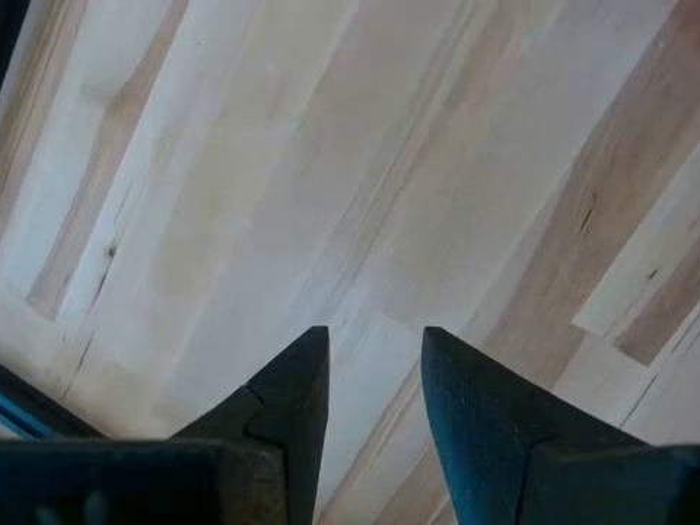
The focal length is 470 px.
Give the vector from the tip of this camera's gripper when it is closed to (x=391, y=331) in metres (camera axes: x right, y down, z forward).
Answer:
(0.016, 0.019, 0.157)

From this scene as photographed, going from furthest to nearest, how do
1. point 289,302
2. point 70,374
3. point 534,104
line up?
1. point 70,374
2. point 289,302
3. point 534,104

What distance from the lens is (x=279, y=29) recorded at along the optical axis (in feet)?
0.838

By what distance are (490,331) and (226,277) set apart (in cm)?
15.4

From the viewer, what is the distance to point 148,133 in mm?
277

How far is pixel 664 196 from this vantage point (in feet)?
0.765

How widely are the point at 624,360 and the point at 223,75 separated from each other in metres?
0.266

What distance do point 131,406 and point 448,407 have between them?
0.278 meters

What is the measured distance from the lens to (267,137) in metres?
0.264

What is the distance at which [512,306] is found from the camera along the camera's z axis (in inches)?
9.96

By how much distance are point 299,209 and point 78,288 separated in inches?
6.23

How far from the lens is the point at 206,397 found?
11.55 inches

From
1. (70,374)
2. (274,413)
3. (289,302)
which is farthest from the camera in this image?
(70,374)

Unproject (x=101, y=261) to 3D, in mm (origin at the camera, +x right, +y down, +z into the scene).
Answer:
(-158, 0, 294)

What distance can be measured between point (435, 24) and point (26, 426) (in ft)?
1.156

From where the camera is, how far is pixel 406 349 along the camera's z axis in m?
0.266

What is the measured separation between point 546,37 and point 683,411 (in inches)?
7.99

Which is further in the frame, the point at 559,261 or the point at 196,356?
the point at 196,356

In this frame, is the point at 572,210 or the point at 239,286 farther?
the point at 239,286

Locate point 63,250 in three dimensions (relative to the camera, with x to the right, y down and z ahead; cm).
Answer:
(-18.5, -0.8, 29.8)

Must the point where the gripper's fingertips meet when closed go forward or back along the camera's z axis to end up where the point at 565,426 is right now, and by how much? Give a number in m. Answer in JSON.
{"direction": "back", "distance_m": 0.046}

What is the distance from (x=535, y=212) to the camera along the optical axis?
0.245 metres

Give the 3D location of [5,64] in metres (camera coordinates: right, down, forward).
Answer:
(-0.214, -0.122, 0.285)

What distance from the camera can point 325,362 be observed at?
0.294 ft

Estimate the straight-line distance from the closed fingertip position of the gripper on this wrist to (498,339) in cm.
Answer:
16.5

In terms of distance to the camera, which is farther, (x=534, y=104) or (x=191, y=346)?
(x=191, y=346)

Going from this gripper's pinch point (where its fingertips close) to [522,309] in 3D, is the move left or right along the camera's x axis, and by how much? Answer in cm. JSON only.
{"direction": "right", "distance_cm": 8.4}
